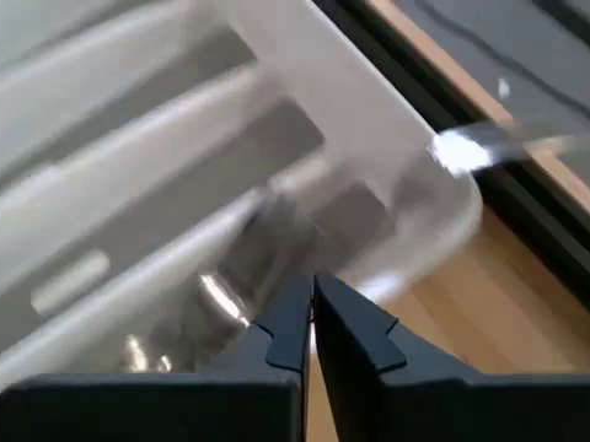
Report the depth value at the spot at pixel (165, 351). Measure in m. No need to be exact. 0.16 m
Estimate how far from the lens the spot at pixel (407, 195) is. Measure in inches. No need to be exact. 7 in
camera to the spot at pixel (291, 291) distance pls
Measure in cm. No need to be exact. 9 cm
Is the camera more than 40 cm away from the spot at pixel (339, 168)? no
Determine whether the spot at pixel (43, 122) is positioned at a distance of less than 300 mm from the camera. yes
